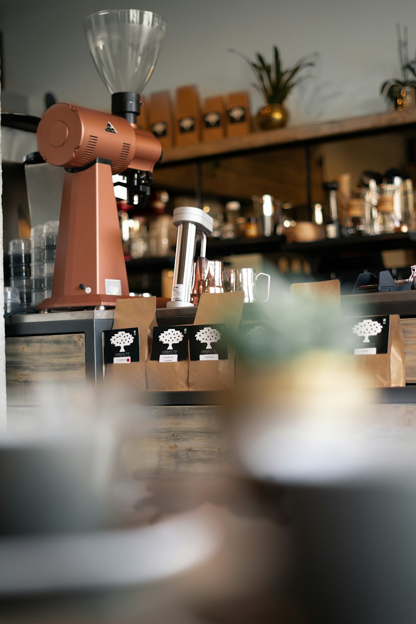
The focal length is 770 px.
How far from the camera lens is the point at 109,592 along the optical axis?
0.59 metres

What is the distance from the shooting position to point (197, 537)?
0.58 meters

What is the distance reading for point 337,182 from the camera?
4.32 m

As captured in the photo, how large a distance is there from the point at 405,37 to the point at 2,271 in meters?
3.21

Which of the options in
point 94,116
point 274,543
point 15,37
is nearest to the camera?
point 274,543

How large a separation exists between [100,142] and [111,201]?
162 millimetres

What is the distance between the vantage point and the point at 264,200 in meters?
4.53

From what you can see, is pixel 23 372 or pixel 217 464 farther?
pixel 23 372

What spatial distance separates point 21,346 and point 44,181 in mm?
727

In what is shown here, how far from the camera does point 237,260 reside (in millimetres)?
4840

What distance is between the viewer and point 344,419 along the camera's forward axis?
1588 mm

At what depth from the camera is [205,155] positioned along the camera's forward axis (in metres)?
4.79

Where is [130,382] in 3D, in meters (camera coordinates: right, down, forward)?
(-0.19, 0.17, 1.86)

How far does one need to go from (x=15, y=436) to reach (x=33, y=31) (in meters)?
5.89

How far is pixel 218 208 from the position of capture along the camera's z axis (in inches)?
194

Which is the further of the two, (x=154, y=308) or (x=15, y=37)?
(x=15, y=37)

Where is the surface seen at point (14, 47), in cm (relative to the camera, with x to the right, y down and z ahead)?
(-154, -211, 610)

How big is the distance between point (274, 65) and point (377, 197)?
1.23 m

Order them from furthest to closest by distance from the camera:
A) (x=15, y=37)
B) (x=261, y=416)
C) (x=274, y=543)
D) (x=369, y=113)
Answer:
1. (x=15, y=37)
2. (x=369, y=113)
3. (x=261, y=416)
4. (x=274, y=543)

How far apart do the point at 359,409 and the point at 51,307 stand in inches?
35.1

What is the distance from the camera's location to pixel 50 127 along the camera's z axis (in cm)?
204

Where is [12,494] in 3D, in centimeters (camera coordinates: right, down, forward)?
(-17, 16, 66)

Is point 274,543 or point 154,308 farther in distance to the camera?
point 154,308
